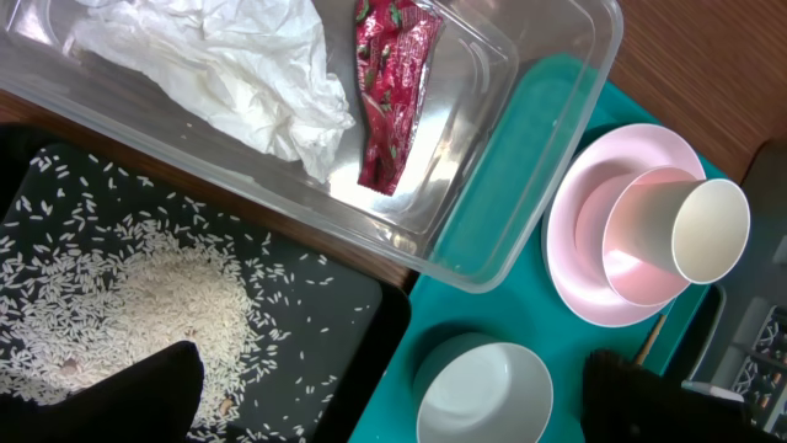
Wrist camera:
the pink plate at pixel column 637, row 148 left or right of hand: right
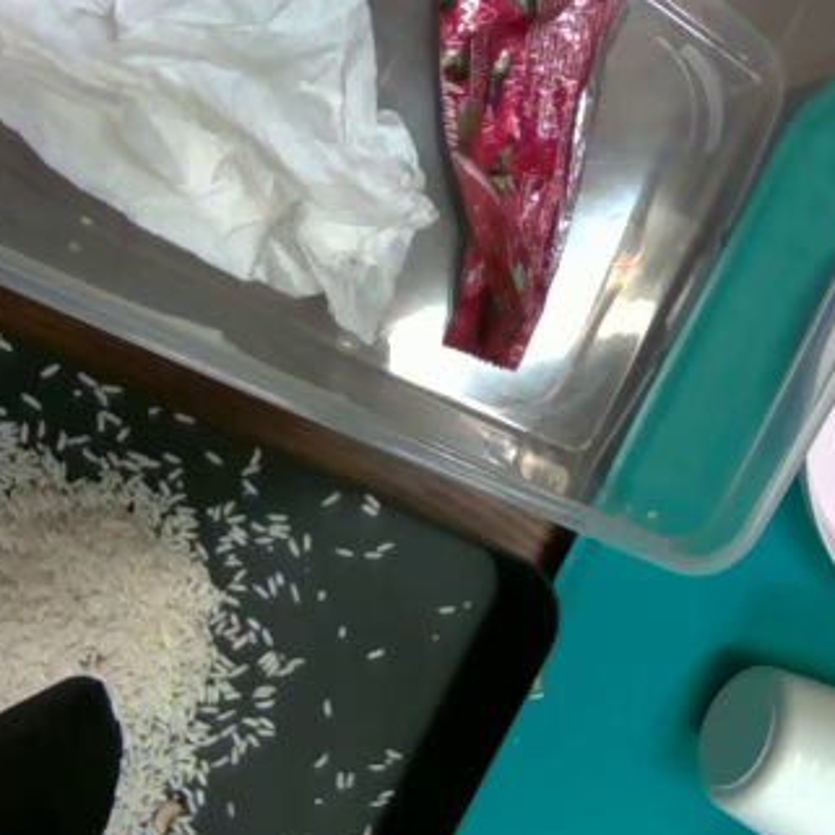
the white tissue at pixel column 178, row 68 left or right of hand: left
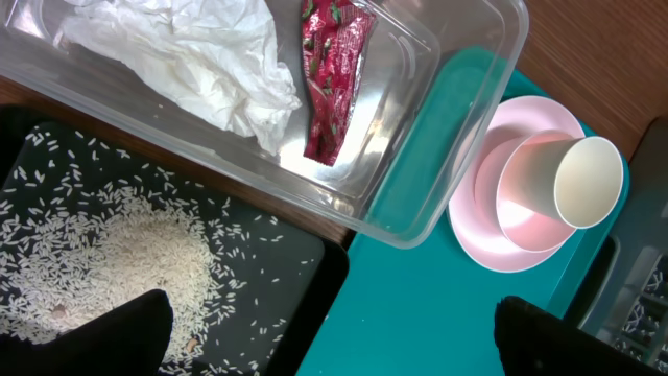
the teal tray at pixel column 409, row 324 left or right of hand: right
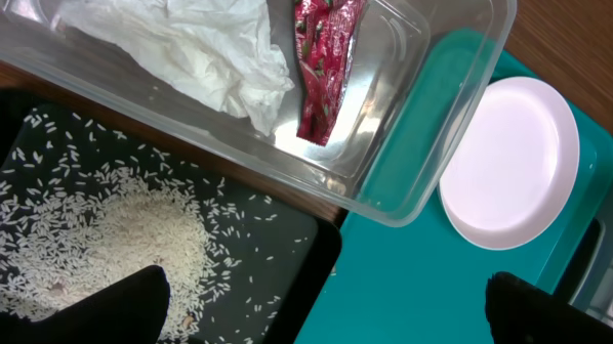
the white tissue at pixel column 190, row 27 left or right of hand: left
